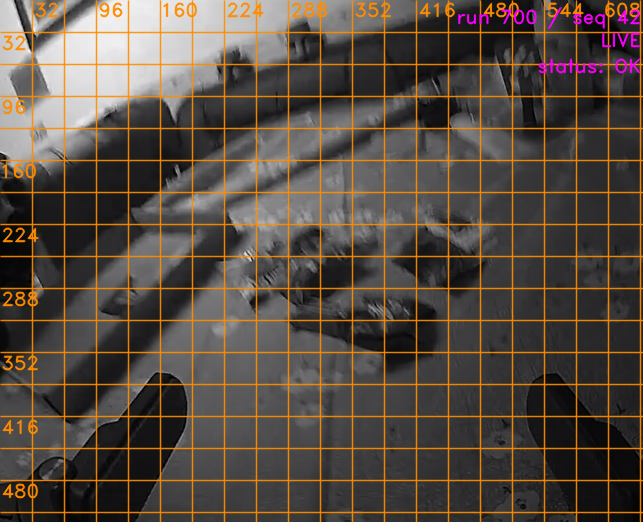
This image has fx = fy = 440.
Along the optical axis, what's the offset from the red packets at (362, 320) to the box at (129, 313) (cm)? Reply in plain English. The extra depth of the box at (129, 313) over the red packets at (362, 320) is 9.2 centimeters.
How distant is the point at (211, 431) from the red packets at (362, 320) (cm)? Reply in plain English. In the real scene, the red packets at (362, 320) and the point at (211, 431) are separated by 12.9 centimeters, point to point.
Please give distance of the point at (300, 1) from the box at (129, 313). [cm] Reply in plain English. The Euclidean distance from the point at (300, 1) to the box at (129, 313) measures 167.9 centimeters.
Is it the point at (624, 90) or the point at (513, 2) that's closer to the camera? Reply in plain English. From the camera's viewpoint, the closer of the point at (624, 90) and the point at (513, 2) is the point at (624, 90).
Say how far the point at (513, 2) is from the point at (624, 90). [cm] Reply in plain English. The 3D distance between the point at (513, 2) and the point at (624, 90) comes to 117.7 centimeters.
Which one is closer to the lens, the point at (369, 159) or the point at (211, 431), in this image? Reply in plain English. Out of the point at (369, 159) and the point at (211, 431), closest to the camera is the point at (211, 431).
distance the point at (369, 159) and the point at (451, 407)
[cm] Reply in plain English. Between the point at (369, 159) and the point at (451, 407), the distance is 42.5 centimeters.
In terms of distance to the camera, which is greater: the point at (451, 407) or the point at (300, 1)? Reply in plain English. Of the point at (451, 407) and the point at (300, 1), the more remote from the camera is the point at (300, 1).
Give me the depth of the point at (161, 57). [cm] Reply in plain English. The z-distance from the camera to the point at (161, 57) is 185.3 centimeters.
